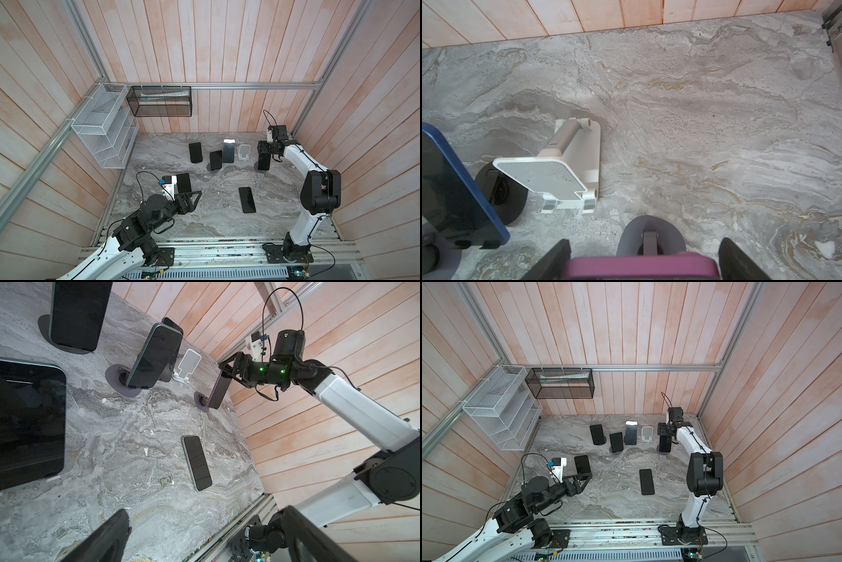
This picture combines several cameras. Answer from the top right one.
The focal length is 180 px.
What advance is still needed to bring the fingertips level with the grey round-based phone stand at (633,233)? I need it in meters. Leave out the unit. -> 0.089
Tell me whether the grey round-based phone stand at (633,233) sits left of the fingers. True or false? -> true
